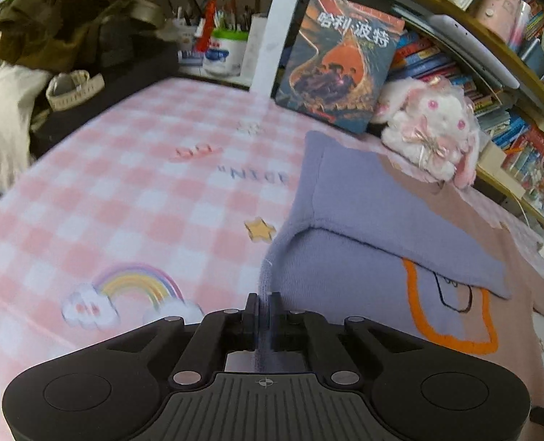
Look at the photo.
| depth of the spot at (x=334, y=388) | 5.4 cm. |
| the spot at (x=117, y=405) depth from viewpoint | 4.1 cm. |
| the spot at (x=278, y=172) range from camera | 29.5 cm. |
